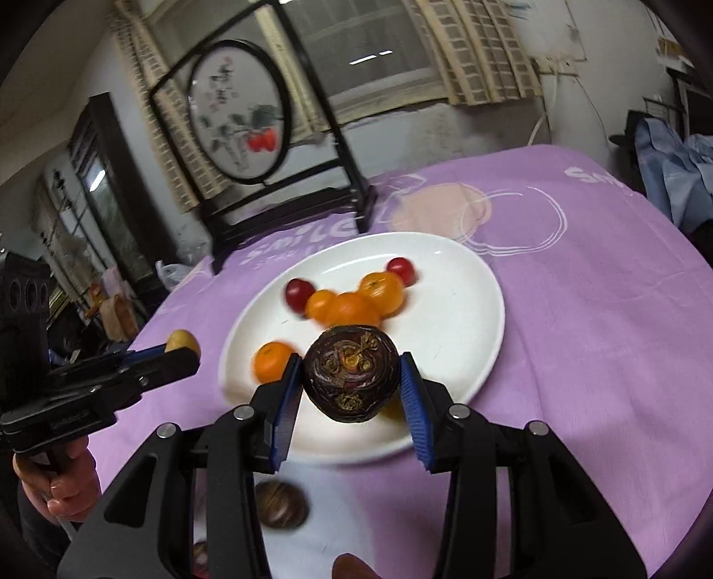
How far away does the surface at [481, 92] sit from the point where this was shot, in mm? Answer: 581
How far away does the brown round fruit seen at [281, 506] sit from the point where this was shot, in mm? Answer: 130
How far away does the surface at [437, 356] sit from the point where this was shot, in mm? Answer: 198
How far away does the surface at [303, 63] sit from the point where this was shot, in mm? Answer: 313
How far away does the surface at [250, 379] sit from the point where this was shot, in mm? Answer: 234
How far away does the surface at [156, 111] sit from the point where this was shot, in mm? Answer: 378
